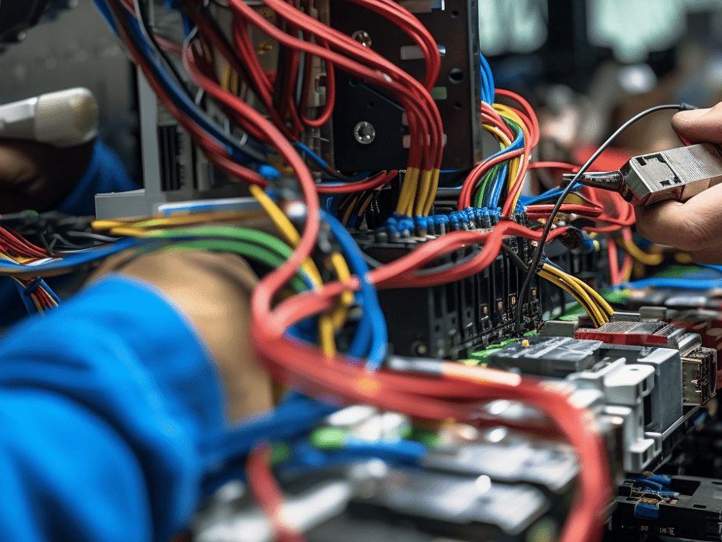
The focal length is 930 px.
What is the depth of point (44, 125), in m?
0.86
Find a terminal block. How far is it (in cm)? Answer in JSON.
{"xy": [642, 335], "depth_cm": 59.4}
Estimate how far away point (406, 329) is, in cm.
54.4
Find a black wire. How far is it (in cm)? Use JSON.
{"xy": [563, 199], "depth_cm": 61.4}
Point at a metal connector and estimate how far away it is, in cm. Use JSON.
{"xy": [665, 174], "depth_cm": 61.2}
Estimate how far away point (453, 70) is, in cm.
63.7
